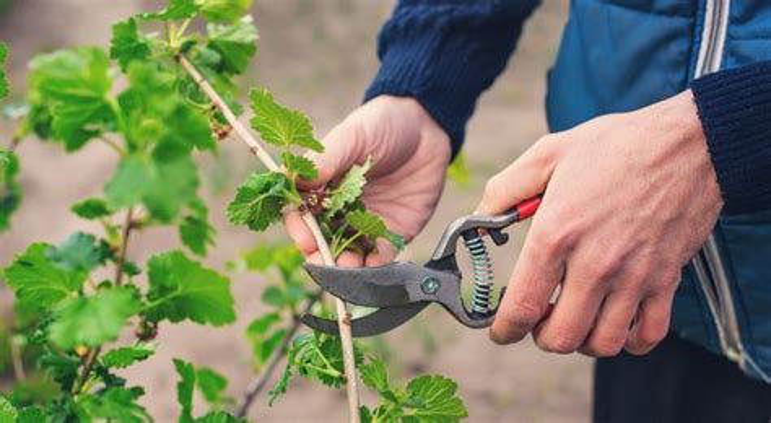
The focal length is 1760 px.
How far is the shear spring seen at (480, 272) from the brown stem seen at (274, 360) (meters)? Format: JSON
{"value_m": 0.269}

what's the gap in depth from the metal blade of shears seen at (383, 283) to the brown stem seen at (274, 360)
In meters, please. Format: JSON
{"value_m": 0.240}

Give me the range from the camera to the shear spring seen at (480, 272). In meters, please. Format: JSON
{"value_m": 0.816}

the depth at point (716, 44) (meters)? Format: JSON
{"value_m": 0.839}

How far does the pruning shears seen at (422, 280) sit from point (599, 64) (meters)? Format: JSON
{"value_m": 0.174}

